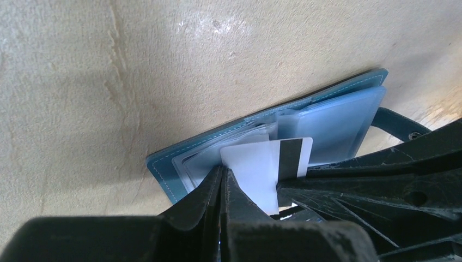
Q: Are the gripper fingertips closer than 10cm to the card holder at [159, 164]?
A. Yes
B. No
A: A
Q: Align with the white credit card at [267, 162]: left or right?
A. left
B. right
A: B
